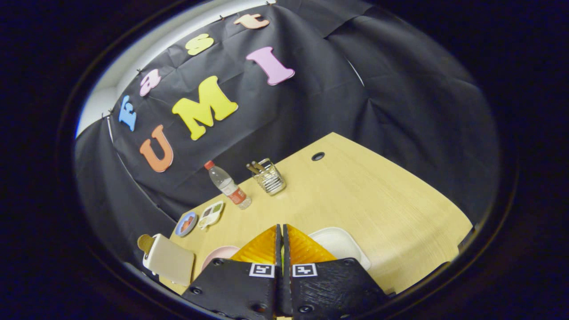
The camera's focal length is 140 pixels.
<question>What is the distance between the small blue dish near (x=186, y=223) and the white compartment plate near (x=211, y=214), measured point to point? Reply in plain English.</question>
<answer>About 26.5 cm.</answer>
<question>which is deeper the white tray near (x=342, y=244) or the white compartment plate near (x=211, y=214)
Reply in plain English.</question>
<answer>Looks like the white compartment plate.</answer>
<question>closest to cam between the small blue dish near (x=186, y=223) and the pink plate near (x=218, y=254)? Reply in plain English.</question>
<answer>The pink plate.</answer>
<question>At what distance from the camera does the wooden table near (x=364, y=195) appear? Reply in plain English.</question>
<answer>Roughly 29.3 cm from the viewpoint.</answer>
